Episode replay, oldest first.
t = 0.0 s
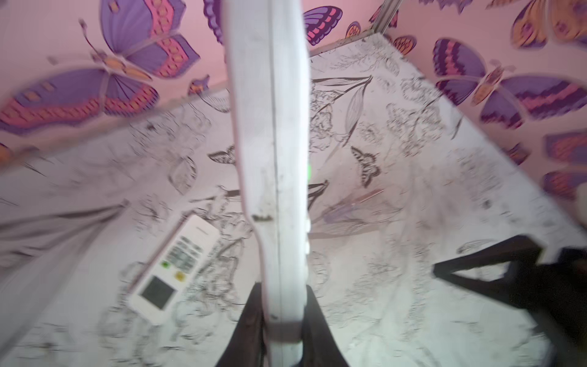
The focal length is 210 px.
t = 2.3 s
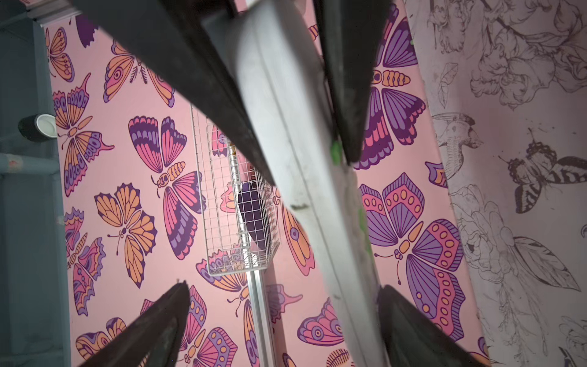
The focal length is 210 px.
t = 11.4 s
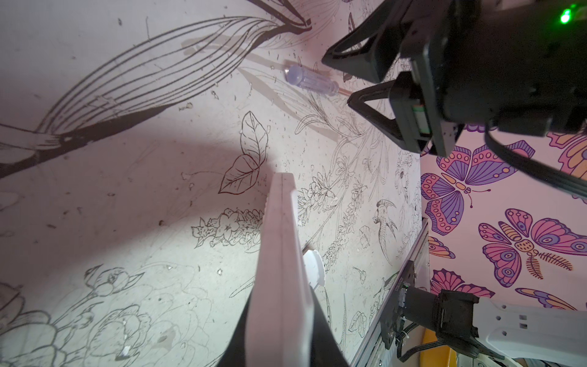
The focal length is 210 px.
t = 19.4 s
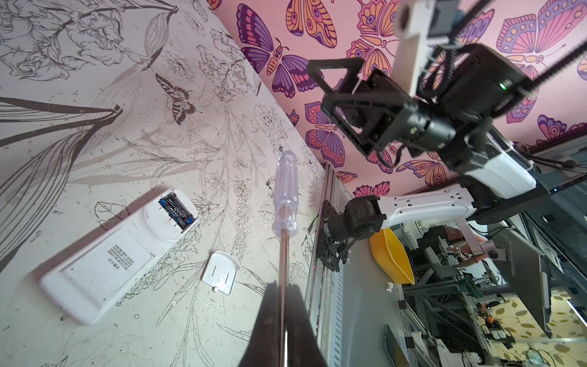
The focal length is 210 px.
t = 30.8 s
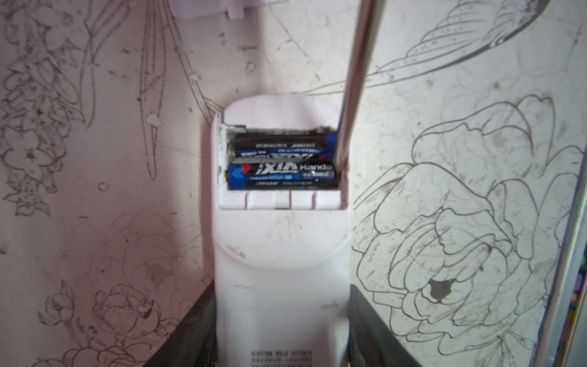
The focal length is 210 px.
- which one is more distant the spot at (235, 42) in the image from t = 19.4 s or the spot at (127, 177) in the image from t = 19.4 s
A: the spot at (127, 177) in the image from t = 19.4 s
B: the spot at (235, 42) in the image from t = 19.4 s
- B
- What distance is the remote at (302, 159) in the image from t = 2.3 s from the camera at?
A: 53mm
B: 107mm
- A
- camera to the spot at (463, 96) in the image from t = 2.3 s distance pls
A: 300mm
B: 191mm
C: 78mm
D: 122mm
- A
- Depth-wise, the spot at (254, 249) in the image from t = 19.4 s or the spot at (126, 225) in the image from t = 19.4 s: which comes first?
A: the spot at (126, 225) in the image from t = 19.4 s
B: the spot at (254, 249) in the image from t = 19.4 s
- A
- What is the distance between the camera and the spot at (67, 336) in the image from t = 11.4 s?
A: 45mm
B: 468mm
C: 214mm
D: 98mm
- D
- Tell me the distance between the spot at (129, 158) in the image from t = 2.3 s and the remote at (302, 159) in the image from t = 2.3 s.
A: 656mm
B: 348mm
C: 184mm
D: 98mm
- A
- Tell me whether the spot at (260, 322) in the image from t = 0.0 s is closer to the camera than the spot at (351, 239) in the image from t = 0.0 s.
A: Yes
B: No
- A
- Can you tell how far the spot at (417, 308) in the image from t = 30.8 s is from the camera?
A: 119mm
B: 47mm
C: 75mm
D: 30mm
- A
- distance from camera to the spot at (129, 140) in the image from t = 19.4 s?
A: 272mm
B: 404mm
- A
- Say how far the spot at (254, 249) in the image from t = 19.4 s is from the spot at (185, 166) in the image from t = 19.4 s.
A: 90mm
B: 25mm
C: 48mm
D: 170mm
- D
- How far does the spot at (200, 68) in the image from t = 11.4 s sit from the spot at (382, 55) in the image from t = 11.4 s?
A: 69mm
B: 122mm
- B
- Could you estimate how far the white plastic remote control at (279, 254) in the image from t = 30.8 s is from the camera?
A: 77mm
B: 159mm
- A
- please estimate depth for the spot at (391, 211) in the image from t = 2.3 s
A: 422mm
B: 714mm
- A
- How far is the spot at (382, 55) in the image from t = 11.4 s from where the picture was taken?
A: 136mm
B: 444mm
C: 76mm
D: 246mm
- A
